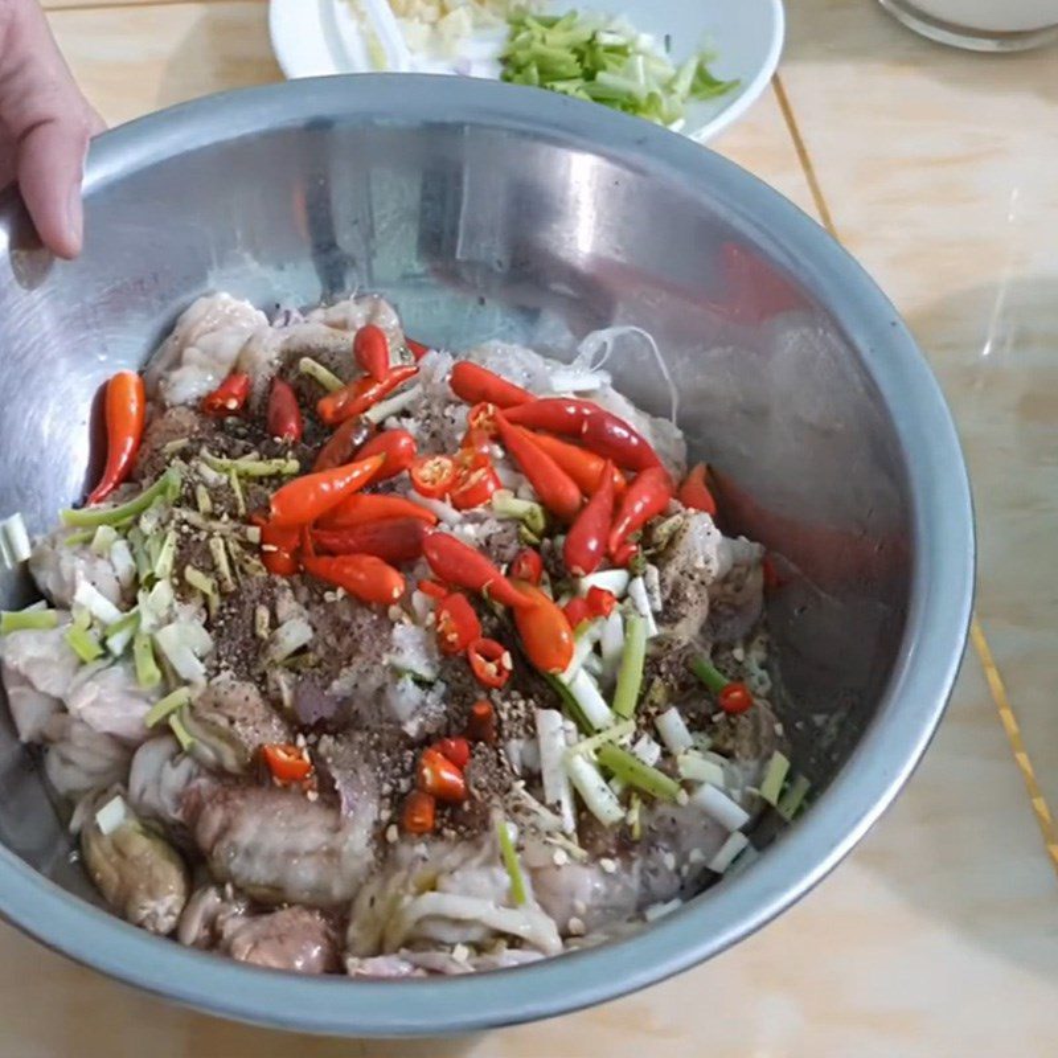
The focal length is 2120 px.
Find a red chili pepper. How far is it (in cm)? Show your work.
Pixel: (589, 429)
Endpoints: (512, 409), (660, 460)
Span in the image = sqrt((660 - 512)^2 + (460 - 409)^2) = 157 px
Physical span ≈ 4.3 cm
Distance = focal length * physical span / span in the image = 2120 * 4.3 / 157 = 58.1 cm
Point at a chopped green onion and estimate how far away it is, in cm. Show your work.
Pixel: (126, 508)
Endpoints: (65, 524), (181, 479)
Span in the image = sqrt((181 - 65)^2 + (524 - 479)^2) = 124 px
Physical span ≈ 3.3 cm
Distance = focal length * physical span / span in the image = 2120 * 3.3 / 124 = 56.4 cm
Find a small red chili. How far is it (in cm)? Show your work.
Pixel: (486, 386)
Endpoints: (452, 374), (534, 400)
Span in the image = sqrt((534 - 452)^2 + (400 - 374)^2) = 86 px
Physical span ≈ 2.4 cm
Distance = focal length * physical span / span in the image = 2120 * 2.4 / 86 = 59.2 cm
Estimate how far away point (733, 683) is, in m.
0.552
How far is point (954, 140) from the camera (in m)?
0.715
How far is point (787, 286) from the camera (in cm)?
57.0
